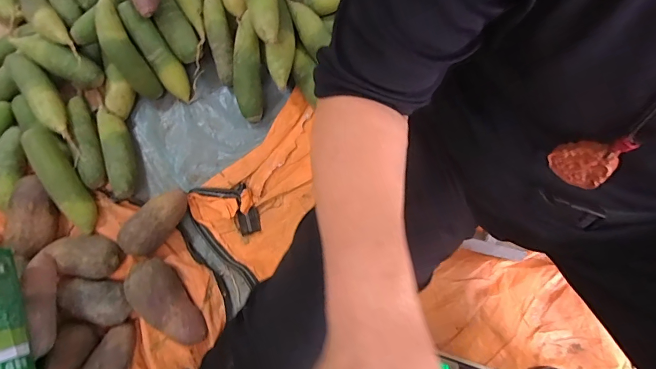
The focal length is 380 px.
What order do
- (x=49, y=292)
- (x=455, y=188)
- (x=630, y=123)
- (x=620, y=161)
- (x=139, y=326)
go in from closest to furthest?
(x=630, y=123) → (x=620, y=161) → (x=455, y=188) → (x=49, y=292) → (x=139, y=326)

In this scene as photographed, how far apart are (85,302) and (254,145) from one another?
0.41 m

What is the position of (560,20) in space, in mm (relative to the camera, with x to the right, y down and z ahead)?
(112, -80, 192)

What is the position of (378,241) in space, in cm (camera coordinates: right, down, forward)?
(2.8, 3.2, 21.9)

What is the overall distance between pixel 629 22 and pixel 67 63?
850mm

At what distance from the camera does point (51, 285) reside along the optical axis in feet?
1.97

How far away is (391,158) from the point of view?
26.7 centimetres

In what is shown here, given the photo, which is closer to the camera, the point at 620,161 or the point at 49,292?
the point at 620,161

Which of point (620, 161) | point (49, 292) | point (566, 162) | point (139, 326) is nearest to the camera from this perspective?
point (620, 161)

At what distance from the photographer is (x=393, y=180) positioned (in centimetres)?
25.7

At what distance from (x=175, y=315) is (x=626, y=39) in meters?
0.66

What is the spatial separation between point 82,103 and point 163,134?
0.18 meters

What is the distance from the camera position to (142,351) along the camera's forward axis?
0.67m

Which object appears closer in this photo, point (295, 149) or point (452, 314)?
point (452, 314)

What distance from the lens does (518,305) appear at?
27.52 inches

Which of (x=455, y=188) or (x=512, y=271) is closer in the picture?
(x=455, y=188)

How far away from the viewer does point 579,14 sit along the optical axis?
18.5 centimetres

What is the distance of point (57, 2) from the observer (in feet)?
2.47

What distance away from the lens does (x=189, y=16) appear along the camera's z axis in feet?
2.45

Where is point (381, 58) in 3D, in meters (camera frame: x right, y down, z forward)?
(0.035, -0.086, 0.262)

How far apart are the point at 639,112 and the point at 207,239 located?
660 mm

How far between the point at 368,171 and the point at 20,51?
862 millimetres

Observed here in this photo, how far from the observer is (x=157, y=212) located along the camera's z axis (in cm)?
67.3
